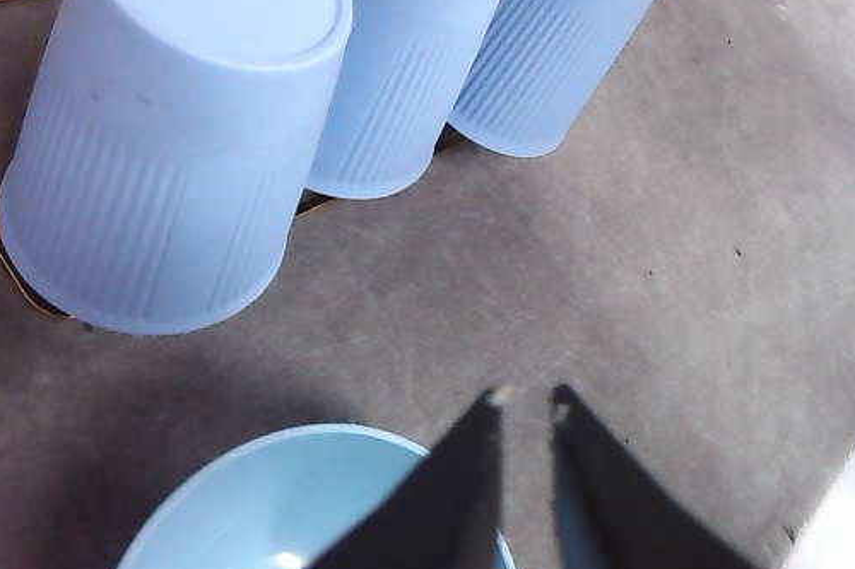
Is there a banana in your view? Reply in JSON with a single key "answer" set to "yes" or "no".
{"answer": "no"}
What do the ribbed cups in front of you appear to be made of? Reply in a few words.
Translucent or frosted plastic
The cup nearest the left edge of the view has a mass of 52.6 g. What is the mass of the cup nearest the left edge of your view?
The leftmost cup has a mass of 52.6 g.
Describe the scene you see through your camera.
Three pale blue ribbed cups stand upside down in a row at the upper left on a mottled grey-brown surface. Part of a light blue bowl shows at the bottom, partly hidden by two dark gripper fingers that reach in from the lower edge. A bright white area is visible at the lower right corner.
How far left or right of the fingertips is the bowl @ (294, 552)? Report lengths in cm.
Left: 7.7 centimetres.
